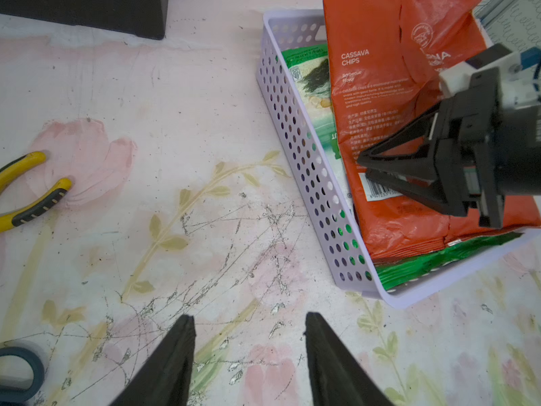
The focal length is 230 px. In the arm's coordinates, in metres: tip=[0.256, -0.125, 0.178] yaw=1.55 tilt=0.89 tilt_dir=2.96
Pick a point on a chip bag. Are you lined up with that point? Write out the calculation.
Chip bag: at (395, 41)
Where the gripper would land, going straight down: (221, 311)
Gap right in the picture ≈ 0.171 m
Gap up in the picture ≈ 0.258 m
Picture right, in the arm's axes = (cos(yaw), sin(yaw)) = (cos(1.55), sin(1.55)) = (0.021, 1.000)
Picture up, in the arm's axes = (-sin(yaw), cos(yaw)) = (-1.000, 0.021)
Move = gap right × picture right + gap up × picture up = 0.171 × (0.021, 1.000) + 0.258 × (-1.000, 0.021) = (-0.254, 0.176) m
Target = tip + move = (0.256, -0.125) + (-0.254, 0.176) = (0.002, 0.051) m
Length of the move = √((-0.254)² + 0.176²) = 0.309 m
Lined up (within 0.02 m)? 0.309 ≥ 0.02, so no
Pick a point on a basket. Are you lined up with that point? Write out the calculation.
Basket: at (293, 28)
Where the gripper would land, going straight down: (221, 311)
Gap right in the picture ≈ 0.077 m
Gap up in the picture ≈ 0.331 m
Picture right, in the arm's axes = (cos(yaw), sin(yaw)) = (cos(1.55), sin(1.55)) = (0.021, 1.000)
Picture up, in the arm's axes = (-sin(yaw), cos(yaw)) = (-1.000, 0.021)
Move = gap right × picture right + gap up × picture up = 0.077 × (0.021, 1.000) + 0.331 × (-1.000, 0.021) = (-0.329, 0.084) m
Target = tip + move = (0.256, -0.125) + (-0.329, 0.084) = (-0.073, -0.041) m
Length of the move = √((-0.329)² + 0.084²) = 0.340 m
Lined up (within 0.02 m)? 0.340 ≥ 0.02, so no
